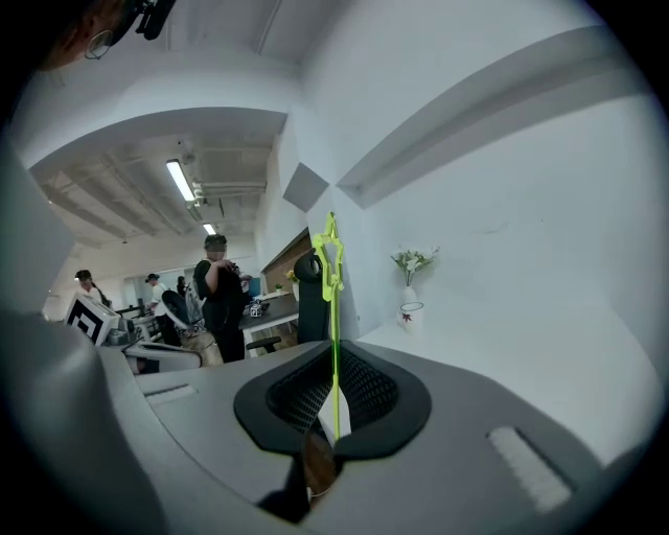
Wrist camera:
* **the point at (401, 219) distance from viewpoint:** 68.7 cm
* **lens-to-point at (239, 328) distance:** 101.7 cm
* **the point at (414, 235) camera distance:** 64.6 cm
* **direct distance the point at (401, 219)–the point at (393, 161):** 29.1 cm
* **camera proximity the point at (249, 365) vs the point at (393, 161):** the point at (249, 365)
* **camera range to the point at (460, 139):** 38.7 cm
